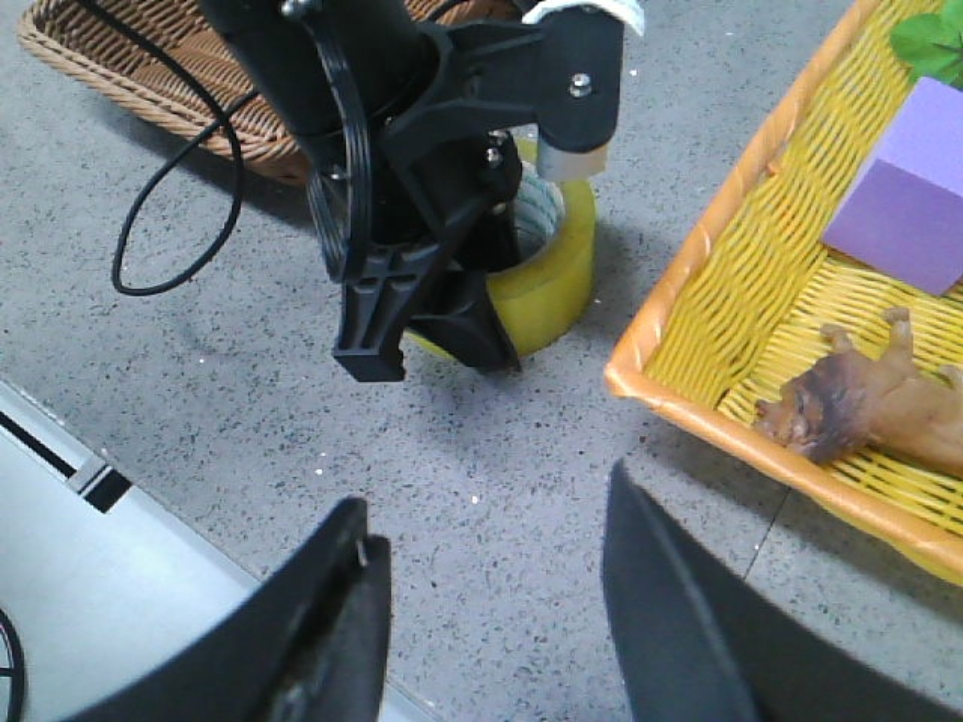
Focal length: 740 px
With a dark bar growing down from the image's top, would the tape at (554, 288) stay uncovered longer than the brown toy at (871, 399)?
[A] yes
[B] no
B
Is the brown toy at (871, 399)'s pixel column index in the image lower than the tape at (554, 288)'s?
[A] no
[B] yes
A
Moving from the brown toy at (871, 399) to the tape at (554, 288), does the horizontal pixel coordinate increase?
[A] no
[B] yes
A
